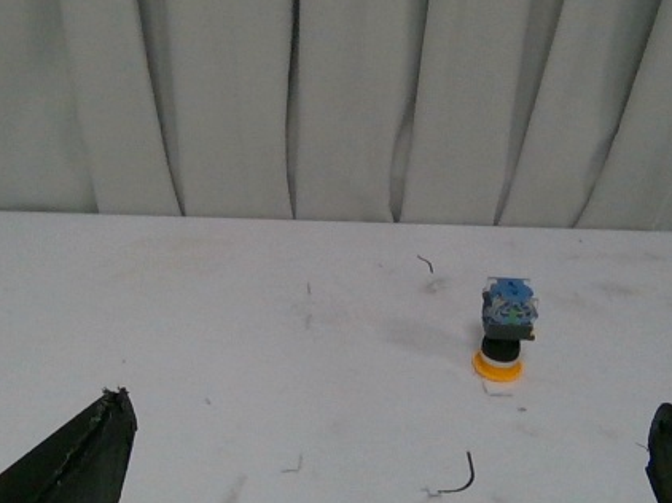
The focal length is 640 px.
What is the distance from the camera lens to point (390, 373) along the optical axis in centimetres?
49.8

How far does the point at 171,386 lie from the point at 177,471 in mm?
85

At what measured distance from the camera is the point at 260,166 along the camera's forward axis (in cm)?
67.0

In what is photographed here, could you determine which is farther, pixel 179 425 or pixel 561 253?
pixel 561 253

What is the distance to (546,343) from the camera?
0.54 metres

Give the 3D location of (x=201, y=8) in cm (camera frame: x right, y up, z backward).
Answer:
(-12.0, 21.7, -56.8)

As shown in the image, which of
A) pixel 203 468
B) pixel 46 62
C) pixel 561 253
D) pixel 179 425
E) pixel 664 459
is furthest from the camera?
pixel 561 253

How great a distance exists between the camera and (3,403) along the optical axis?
454mm

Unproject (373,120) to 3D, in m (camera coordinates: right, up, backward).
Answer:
(0.037, 0.129, -0.630)

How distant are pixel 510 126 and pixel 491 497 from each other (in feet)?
1.22

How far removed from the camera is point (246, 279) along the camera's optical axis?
0.61 meters

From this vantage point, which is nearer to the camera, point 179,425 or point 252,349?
point 179,425

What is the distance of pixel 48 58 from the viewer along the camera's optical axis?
23.76 inches

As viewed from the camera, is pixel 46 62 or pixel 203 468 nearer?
pixel 203 468

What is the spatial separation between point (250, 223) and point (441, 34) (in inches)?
11.10

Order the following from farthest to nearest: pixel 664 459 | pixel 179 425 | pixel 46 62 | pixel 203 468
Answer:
pixel 46 62 → pixel 179 425 → pixel 203 468 → pixel 664 459

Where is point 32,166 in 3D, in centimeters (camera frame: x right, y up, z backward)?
(-32.5, 9.1, -67.4)

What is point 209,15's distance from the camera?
0.57 metres

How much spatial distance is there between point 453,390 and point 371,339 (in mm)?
84

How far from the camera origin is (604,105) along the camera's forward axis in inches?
24.65

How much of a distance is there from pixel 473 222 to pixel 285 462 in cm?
38.9

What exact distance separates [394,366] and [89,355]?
9.60 inches

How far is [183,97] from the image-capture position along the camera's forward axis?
0.62 m
